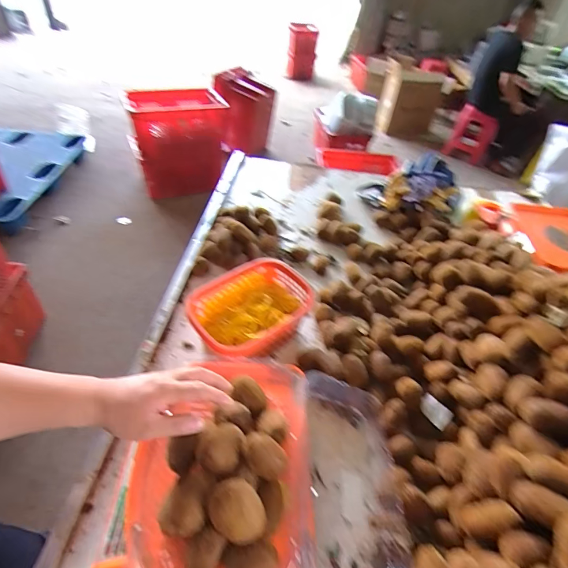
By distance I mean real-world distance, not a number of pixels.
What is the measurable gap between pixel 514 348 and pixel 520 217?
2.277 feet

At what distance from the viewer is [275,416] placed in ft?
1.54

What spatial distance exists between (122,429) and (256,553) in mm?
197

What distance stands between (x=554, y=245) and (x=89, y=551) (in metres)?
1.28

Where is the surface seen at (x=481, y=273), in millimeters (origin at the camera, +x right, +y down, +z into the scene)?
(423, -22, 732)

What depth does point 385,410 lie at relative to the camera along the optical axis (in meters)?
0.61

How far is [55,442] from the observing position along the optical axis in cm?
129.3

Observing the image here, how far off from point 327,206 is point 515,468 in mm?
841

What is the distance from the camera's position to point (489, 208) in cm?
121.2

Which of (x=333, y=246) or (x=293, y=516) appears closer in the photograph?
(x=293, y=516)

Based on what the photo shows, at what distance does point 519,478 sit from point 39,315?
1.95 metres

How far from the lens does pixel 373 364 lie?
0.67 m

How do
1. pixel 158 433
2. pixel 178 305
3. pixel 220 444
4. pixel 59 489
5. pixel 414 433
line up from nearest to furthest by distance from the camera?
pixel 158 433, pixel 220 444, pixel 414 433, pixel 178 305, pixel 59 489

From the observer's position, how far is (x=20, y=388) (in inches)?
14.05

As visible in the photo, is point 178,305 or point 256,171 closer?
point 178,305

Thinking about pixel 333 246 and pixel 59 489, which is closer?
pixel 333 246

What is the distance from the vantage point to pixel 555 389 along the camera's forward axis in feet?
1.63

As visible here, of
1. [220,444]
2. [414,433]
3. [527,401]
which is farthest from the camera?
[414,433]

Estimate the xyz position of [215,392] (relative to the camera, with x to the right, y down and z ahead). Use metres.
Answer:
(-0.080, 0.125, 0.395)

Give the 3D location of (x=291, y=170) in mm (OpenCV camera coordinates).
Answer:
(27, -429, 1289)

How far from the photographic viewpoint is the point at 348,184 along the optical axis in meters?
1.32

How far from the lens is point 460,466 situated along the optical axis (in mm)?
533

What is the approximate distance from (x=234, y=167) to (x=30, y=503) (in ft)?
4.60
